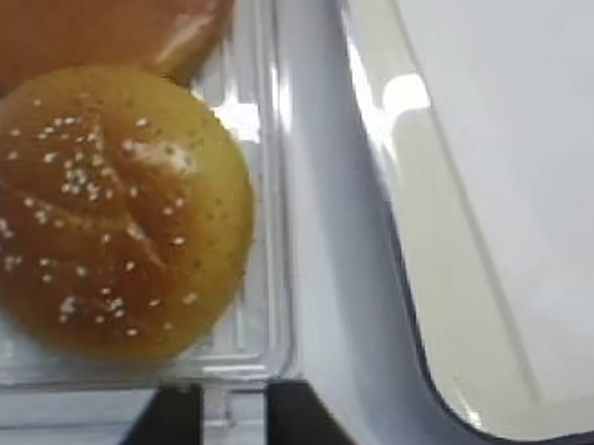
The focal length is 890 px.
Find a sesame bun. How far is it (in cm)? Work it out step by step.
Pixel: (104, 209)
Edges: (77, 354), (130, 70)
Size in the image = sqrt((130 - 77)^2 + (354 - 70)^2) = 289 px
True size: about 8.5 cm
Distance = focal length * true size / size in the image = 890 * 8.5 / 289 = 26.2 cm
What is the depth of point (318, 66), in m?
0.295
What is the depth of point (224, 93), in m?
0.294
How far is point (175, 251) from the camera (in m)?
0.254
